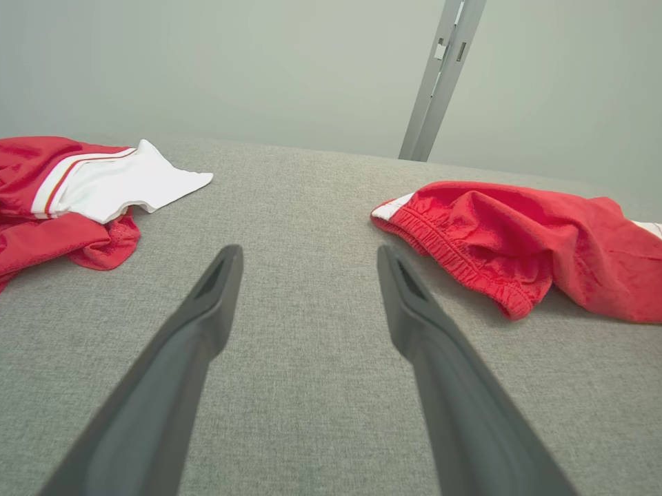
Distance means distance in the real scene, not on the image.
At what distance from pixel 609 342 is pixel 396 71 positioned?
61.1cm

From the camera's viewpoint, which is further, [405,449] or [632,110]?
[632,110]

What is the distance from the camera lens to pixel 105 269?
22.3 cm

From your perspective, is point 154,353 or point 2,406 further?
point 2,406

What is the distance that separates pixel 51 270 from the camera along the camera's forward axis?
0.21m

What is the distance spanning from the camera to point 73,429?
0.504 feet

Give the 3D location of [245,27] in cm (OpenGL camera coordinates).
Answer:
(-16.0, 41.5, -60.0)

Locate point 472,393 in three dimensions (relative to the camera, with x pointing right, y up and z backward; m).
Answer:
(0.026, -0.027, -0.065)

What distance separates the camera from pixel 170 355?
0.07m

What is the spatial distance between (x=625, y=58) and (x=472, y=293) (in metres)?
0.82

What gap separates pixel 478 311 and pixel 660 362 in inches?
5.37

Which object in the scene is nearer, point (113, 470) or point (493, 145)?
point (113, 470)

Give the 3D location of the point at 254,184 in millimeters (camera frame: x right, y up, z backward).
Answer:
(-80, 67, -344)

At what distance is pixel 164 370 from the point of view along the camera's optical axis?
0.203 feet

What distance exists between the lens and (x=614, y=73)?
745 mm

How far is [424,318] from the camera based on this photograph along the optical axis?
8.2 centimetres

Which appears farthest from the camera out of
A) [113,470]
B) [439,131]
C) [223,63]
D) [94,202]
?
[439,131]

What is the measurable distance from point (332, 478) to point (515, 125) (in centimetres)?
85.6

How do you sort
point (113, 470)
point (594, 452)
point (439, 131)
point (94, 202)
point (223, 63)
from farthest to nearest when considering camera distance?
point (439, 131)
point (223, 63)
point (94, 202)
point (594, 452)
point (113, 470)

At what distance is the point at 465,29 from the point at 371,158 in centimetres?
41.0

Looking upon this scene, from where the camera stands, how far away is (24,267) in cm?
19.7

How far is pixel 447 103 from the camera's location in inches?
29.40

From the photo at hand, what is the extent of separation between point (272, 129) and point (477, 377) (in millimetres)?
737
